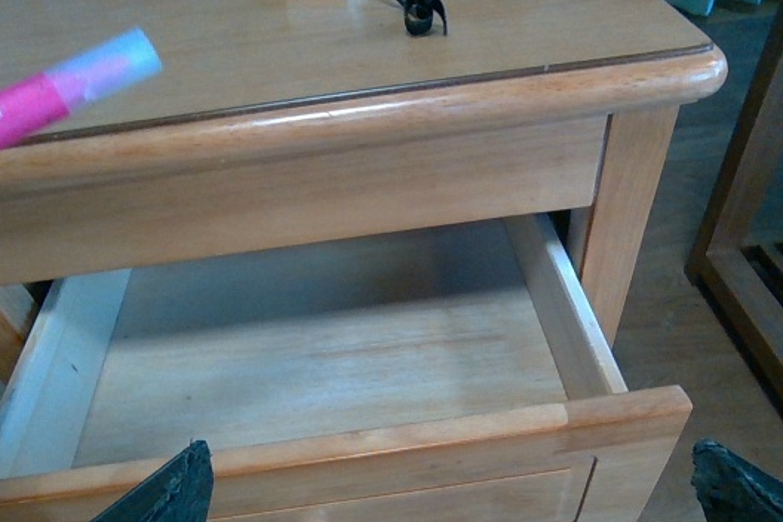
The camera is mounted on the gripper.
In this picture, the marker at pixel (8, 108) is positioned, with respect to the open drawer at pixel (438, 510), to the left.
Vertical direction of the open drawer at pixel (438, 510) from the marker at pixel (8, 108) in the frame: down
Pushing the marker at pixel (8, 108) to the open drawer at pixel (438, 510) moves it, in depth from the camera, farther
